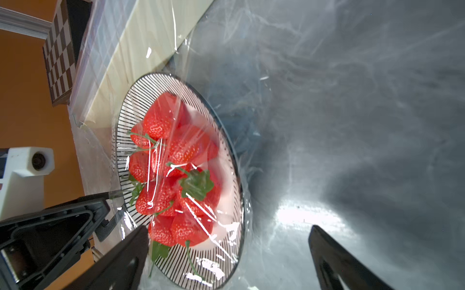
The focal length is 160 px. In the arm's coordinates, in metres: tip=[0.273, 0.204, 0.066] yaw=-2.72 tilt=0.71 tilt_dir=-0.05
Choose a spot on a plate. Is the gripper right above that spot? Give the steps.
Plate: pixel (215, 255)
Spot straight below the gripper: (269, 196)
Error right in the picture ≈ -0.041 m
Error up in the picture ≈ -0.060 m
Picture right, in the arm's axes = (cos(yaw), sin(yaw)) = (cos(-2.72), sin(-2.72)) = (-0.912, -0.409)
Picture up, in the arm's axes = (-sin(yaw), cos(yaw)) = (0.409, -0.912)
Move = error right · picture right + error up · picture up = -0.041 · (-0.912, -0.409) + (-0.060) · (0.409, -0.912) = (0.013, 0.071) m
Goal = tip + move = (0.273, 0.204) + (0.013, 0.071) = (0.286, 0.275) m
Distance to move = √(0.013² + 0.071²) = 0.072 m
Lined up (within 0.02 m)? 0.072 ≥ 0.02, so no
